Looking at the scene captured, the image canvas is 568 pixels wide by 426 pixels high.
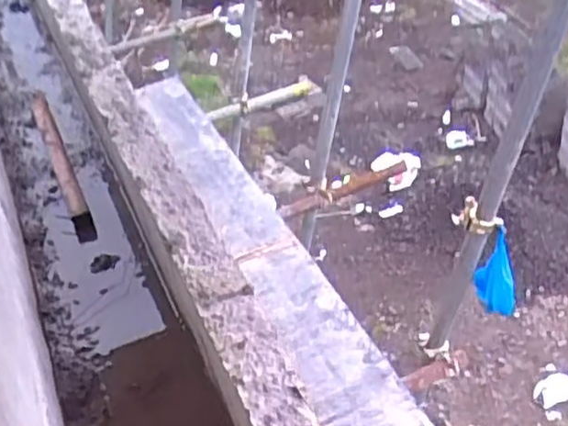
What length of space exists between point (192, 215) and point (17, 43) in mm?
1184

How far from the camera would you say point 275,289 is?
6.421ft

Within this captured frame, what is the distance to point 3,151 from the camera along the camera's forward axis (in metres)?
1.727

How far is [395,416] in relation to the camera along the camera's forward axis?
5.332ft

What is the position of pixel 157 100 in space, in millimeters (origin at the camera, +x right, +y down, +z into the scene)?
(-438, -389, 2408)

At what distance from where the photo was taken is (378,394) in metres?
1.680

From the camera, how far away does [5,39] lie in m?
2.032

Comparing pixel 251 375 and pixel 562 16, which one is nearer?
pixel 251 375

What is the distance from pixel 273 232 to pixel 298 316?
37.0 cm

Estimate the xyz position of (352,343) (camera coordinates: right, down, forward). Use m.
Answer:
(0.177, 0.337, 1.783)

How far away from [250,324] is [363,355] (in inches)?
31.56

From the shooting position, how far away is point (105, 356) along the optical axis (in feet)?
4.281

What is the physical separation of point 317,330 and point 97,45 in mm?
888

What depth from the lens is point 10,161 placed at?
1694mm

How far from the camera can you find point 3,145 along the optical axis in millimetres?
1733

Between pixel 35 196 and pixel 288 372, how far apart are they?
926 millimetres

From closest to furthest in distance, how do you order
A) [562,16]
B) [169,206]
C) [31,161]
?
[169,206] < [562,16] < [31,161]

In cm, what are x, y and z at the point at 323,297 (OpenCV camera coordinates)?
(10.7, 23.0, 187.6)

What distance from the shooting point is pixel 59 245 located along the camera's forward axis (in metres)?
1.514

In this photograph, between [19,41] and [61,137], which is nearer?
[61,137]

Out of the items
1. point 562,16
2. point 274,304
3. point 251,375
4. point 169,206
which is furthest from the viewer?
point 274,304

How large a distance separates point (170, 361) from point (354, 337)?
62.9 cm

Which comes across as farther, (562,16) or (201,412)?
(562,16)
